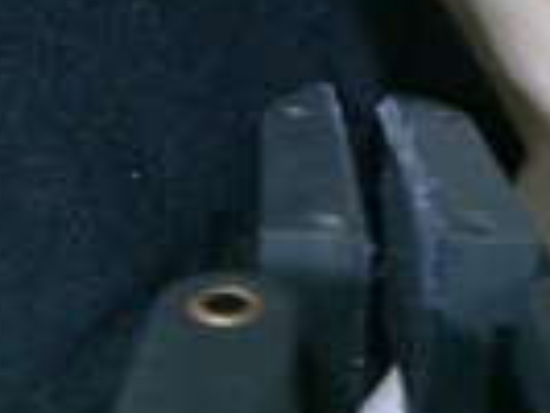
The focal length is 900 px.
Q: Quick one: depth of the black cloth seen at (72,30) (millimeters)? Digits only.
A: 102
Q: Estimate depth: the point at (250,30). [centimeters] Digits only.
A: 10
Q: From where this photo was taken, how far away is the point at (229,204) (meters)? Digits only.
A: 0.11
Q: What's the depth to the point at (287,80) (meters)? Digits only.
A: 0.10
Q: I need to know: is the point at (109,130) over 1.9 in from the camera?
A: yes
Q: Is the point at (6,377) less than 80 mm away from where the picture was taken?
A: no
